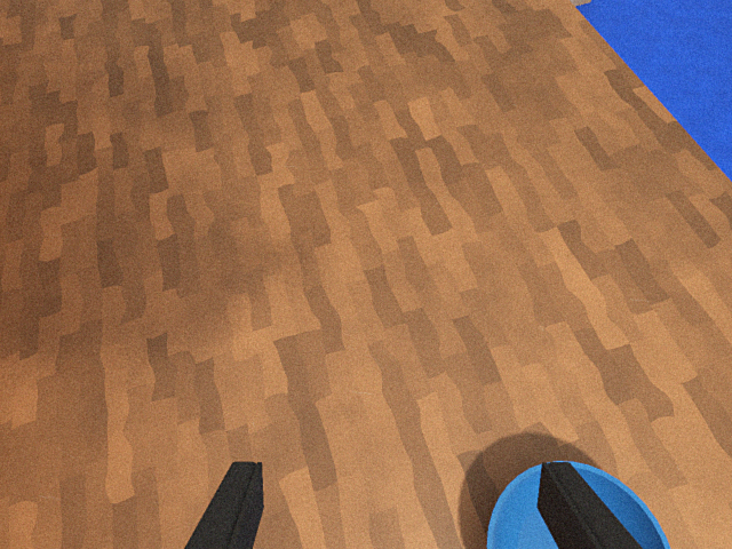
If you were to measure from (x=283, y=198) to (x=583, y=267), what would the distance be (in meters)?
0.264

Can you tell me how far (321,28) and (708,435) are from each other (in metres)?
0.530

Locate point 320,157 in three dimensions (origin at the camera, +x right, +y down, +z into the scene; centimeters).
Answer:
(-4.3, -11.3, 42.9)

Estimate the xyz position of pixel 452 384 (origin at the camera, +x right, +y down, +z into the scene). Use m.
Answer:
(0.063, 0.080, 0.324)

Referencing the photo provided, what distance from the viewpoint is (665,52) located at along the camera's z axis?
1.375 m

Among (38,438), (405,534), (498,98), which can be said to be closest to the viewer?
(405,534)

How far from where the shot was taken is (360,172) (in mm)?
418

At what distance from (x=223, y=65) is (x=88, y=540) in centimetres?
45.6

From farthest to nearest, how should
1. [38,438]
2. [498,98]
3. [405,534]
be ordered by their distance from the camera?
[498,98] > [38,438] > [405,534]

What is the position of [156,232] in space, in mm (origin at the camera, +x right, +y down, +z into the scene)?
(-188, -37, 401)

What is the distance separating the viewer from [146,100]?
480 millimetres

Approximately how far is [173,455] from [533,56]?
50.2 centimetres

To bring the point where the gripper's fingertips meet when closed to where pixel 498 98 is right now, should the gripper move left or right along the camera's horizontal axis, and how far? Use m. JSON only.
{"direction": "right", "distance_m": 0.125}

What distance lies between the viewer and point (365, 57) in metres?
0.490

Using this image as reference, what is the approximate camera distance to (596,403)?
1.025ft

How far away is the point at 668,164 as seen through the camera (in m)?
0.401

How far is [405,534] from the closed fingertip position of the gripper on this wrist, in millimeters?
225

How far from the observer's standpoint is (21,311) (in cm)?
37.3

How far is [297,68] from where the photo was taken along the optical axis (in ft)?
1.604

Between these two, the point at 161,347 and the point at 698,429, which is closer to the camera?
the point at 698,429

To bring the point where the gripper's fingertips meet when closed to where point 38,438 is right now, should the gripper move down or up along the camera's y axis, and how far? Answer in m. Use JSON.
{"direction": "down", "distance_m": 0.075}

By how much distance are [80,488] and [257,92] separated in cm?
38.9

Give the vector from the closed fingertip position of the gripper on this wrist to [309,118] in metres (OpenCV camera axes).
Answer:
(-0.065, -0.203, 0.359)

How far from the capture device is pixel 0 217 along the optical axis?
419mm

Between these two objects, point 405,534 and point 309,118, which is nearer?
point 405,534

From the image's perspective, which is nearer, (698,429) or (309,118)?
(698,429)

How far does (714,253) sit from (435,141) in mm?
250
